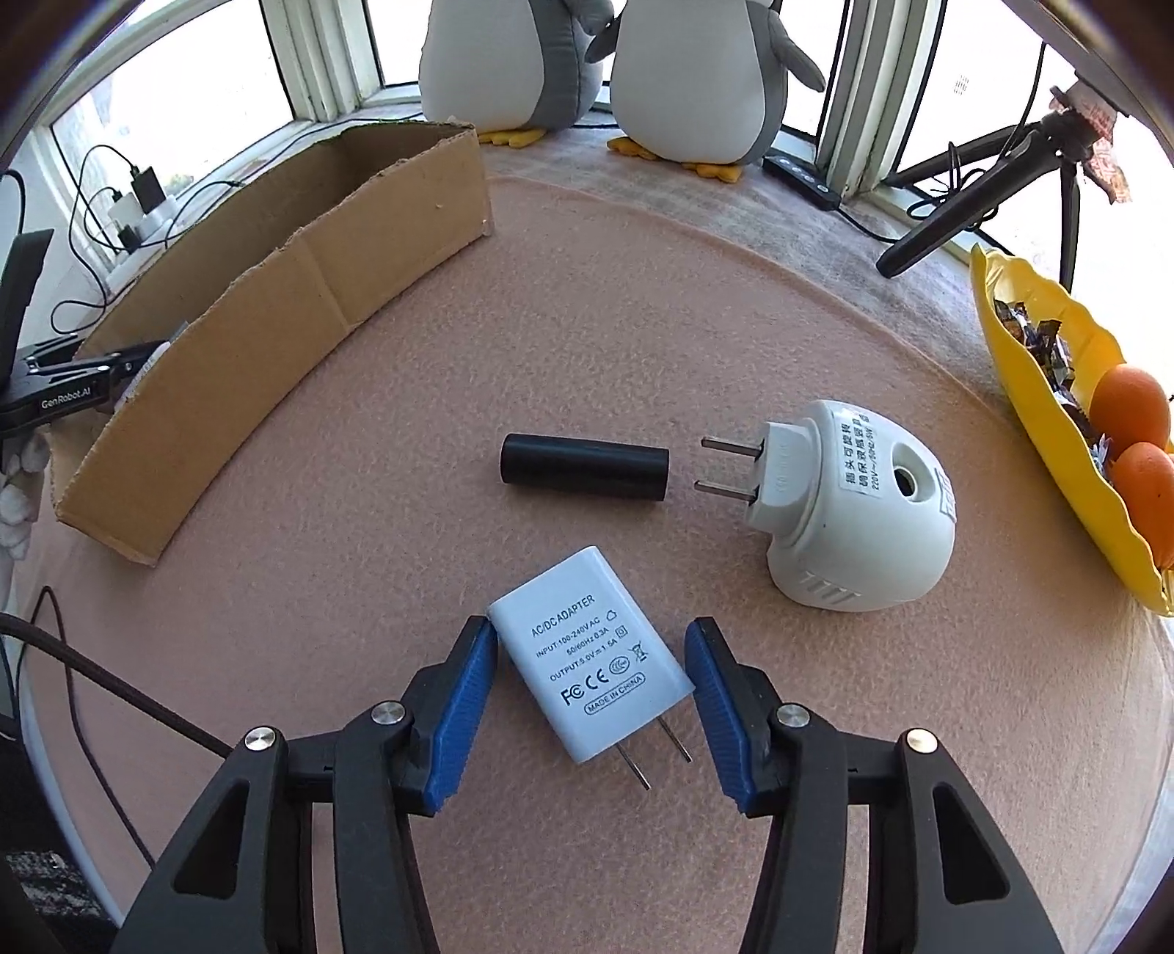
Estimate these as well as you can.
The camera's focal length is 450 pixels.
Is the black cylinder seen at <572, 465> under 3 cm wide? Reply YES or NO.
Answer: YES.
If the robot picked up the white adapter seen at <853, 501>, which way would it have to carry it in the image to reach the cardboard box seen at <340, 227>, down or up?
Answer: Up.
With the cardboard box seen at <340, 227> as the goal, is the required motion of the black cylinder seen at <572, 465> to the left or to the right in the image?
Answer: Left.
